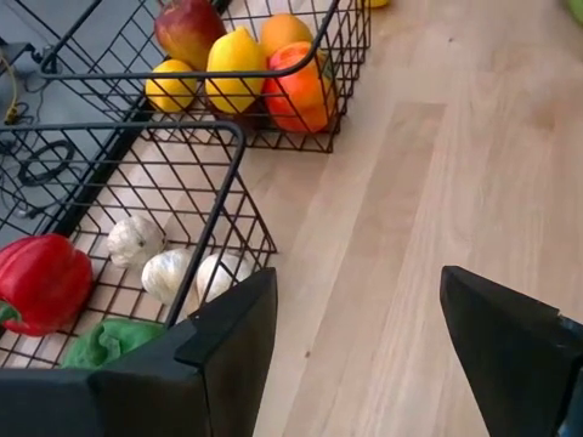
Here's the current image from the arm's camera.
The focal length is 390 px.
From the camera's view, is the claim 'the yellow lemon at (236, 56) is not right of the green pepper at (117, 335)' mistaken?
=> yes
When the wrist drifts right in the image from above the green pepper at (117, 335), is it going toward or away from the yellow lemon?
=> toward
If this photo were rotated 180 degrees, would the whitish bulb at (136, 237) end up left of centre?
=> no
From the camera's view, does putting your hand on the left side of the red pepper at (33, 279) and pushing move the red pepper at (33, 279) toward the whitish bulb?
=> yes
